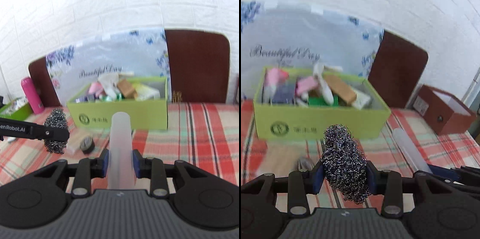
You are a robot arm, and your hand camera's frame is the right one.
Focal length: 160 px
Operator: Can you tell if the green box located at (321, 121) is more than 20 centimeters away from the camera?
Robot: yes
Operator: How much distance separates the camera from the steel wool scourer located at (344, 162), in cm?
Robot: 13.1
Operator: Is the floral board located at (283, 44) located more distant from the camera compared to the brown box located at (446, 113)?
Robot: no
Operator: Range to the surface at (246, 102), in cm?
Robot: 33.1
